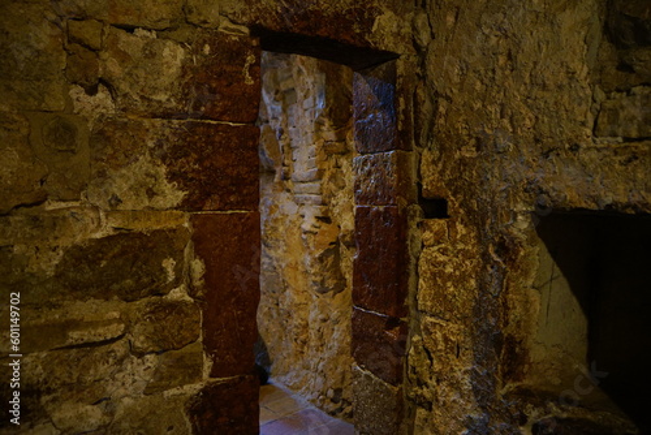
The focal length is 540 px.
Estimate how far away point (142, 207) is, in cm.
135.5
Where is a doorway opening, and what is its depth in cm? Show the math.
Location: (306, 228)
Opposite edges: (304, 56), (311, 403)
Apparent span = sqrt((311 - 304)^2 + (403 - 56)^2) = 347 px
Physical span ≈ 180.0 cm
Distance from the camera = focal length * physical span / apparent span = 540 * 180.0 / 347 = 280.1 cm
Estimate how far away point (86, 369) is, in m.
1.321
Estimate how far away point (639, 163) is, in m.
1.235
